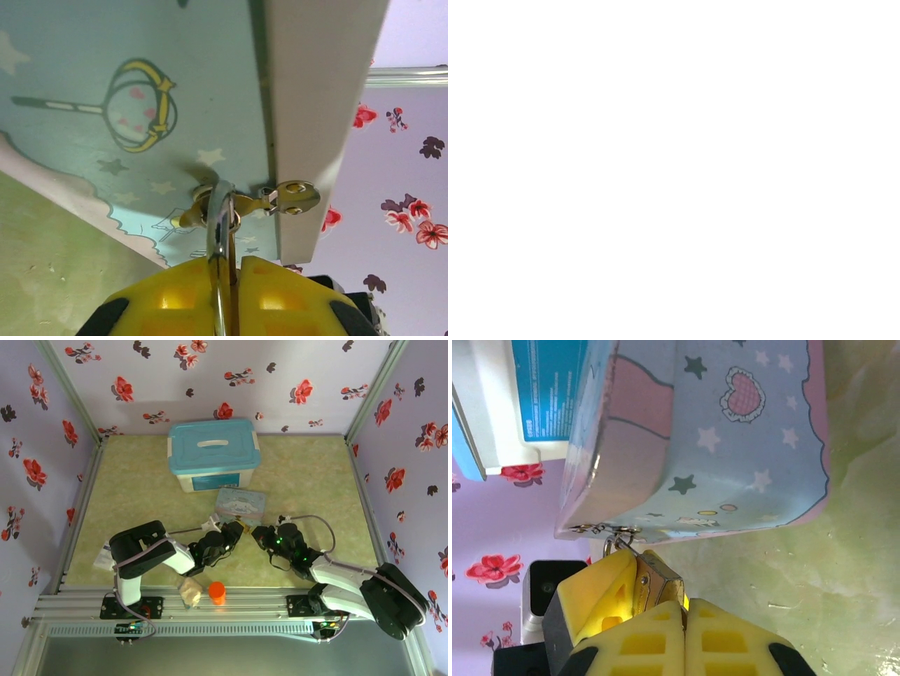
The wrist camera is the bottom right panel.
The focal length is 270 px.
The depth of the padlock seen at column 660, row 582 is 9.9 cm.
Out of the surface at column 725, row 635 and the surface at column 466, row 366, the one further from the camera is the surface at column 466, row 366.
The estimated distance from the surface at column 695, row 459 to the padlock seen at column 660, row 582 is 4.7 cm.
